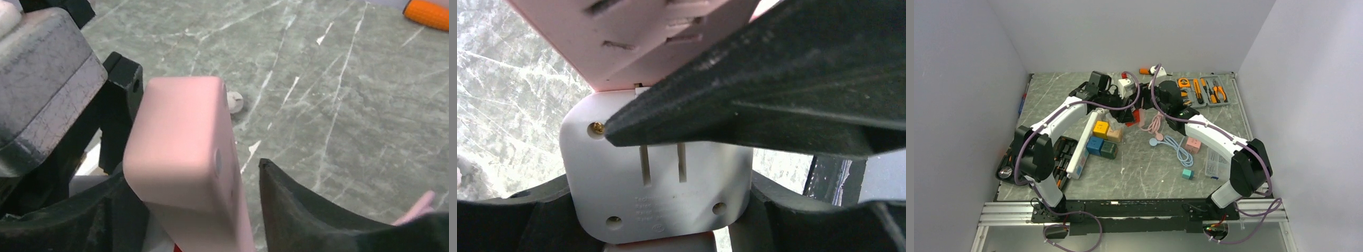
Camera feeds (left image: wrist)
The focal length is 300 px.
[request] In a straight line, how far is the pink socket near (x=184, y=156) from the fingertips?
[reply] It's 6.0 centimetres.
